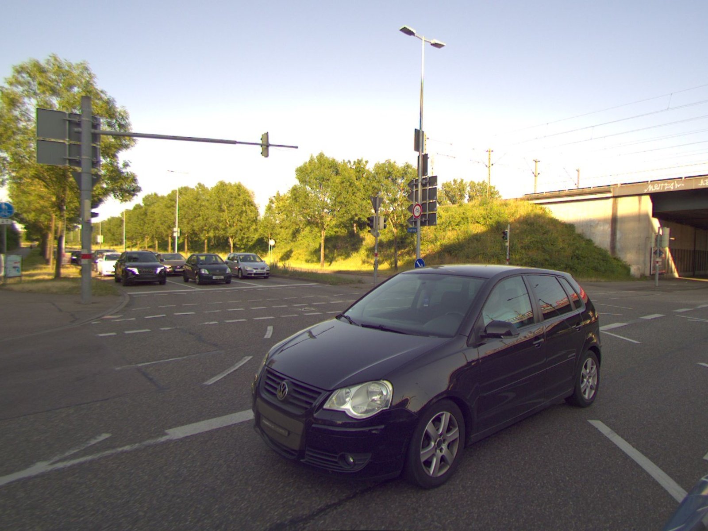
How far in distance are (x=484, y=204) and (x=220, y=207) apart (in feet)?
129

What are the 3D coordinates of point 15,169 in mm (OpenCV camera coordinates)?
(-14099, -3845, 18552)

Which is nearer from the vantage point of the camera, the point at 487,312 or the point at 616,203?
the point at 487,312

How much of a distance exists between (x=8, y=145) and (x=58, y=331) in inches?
498

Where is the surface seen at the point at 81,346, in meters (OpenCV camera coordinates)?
(-4.64, 1.32, 7.59)

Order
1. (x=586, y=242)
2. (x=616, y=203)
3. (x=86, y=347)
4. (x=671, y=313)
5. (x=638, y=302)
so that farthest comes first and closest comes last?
(x=616, y=203)
(x=586, y=242)
(x=638, y=302)
(x=671, y=313)
(x=86, y=347)

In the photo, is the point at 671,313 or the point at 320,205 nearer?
the point at 671,313

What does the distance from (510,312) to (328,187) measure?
1410 inches

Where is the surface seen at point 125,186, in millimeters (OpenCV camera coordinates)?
(-11471, -3834, 22282)

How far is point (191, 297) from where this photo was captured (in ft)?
51.2

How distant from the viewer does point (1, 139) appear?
18.5 meters

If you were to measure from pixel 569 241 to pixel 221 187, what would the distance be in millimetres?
42759

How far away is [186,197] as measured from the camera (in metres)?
67.3

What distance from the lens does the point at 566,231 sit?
35505 mm

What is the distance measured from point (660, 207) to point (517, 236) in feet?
35.3

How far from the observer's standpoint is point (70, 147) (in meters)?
13.8

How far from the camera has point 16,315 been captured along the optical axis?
10.9 metres

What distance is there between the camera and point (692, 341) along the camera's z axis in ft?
26.3

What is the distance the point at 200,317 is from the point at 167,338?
97.3 inches

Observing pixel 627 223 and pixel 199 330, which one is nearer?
pixel 199 330

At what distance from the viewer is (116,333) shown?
29.1 ft

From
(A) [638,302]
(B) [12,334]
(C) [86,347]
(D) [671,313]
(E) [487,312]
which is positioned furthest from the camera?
(A) [638,302]

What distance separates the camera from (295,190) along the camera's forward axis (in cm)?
3980
